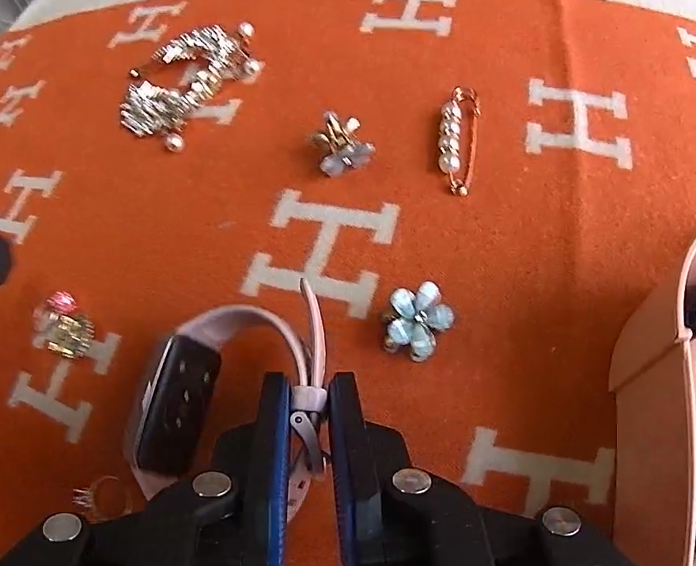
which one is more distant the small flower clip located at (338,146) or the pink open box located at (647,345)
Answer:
small flower clip
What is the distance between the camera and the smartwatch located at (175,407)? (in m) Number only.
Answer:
0.130
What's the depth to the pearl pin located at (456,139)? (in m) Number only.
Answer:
0.175
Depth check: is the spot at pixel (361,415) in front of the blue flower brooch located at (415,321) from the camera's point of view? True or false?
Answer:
true
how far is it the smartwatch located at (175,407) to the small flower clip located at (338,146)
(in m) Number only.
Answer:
0.108
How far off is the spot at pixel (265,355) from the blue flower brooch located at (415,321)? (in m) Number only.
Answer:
0.051
